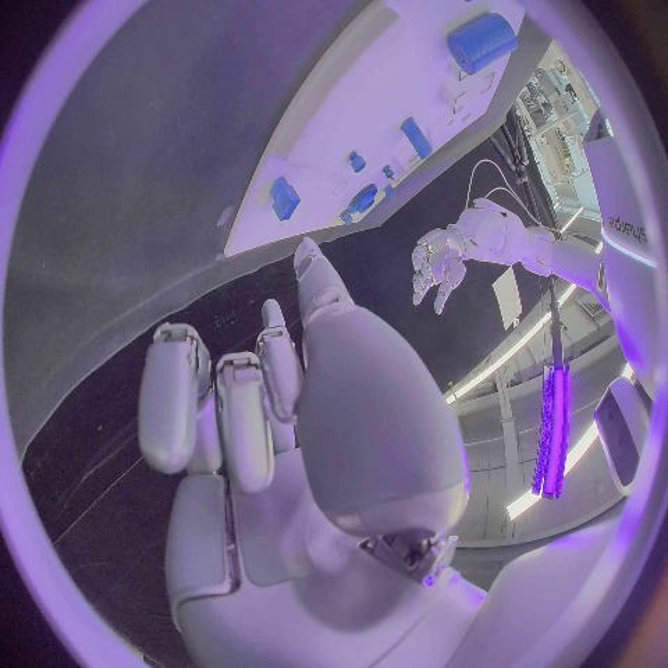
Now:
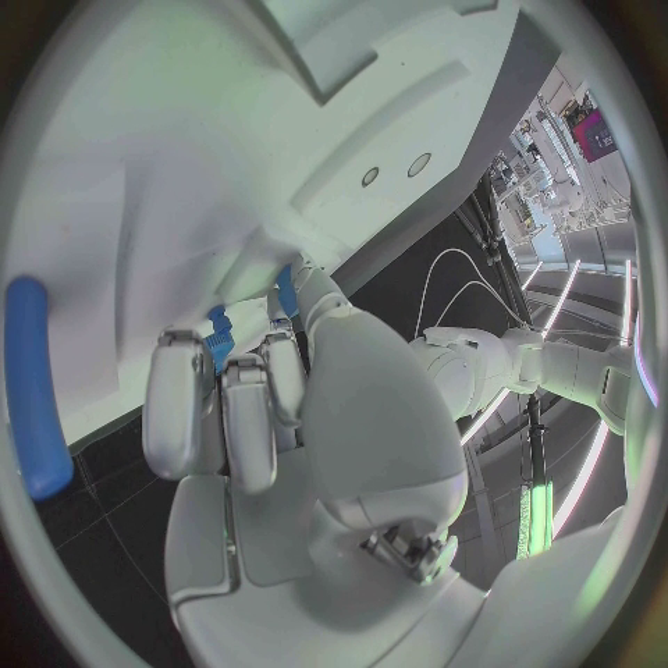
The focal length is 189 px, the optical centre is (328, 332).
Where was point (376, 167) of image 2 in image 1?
[452, 119]
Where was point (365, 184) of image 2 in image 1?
[447, 124]
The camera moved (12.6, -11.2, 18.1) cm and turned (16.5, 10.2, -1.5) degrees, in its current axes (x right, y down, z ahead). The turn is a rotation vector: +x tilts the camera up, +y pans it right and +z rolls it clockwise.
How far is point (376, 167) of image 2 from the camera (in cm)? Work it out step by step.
Match in image 1: (452, 119)
Lens distortion: too large to triangulate
Estimated depth ≈ 9.2 cm
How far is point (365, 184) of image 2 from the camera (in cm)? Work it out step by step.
Match in image 1: (447, 124)
Lens distortion: too large to triangulate
Estimated depth ≈ 10.2 cm
